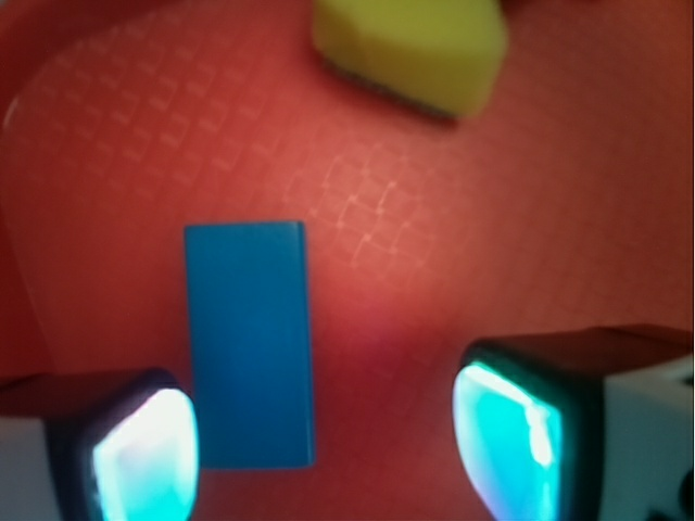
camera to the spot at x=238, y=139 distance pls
0.096m
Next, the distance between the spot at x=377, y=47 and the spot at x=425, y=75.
0.013m
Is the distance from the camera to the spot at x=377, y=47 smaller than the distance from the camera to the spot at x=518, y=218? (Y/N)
Y
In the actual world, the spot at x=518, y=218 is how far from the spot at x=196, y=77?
0.098m
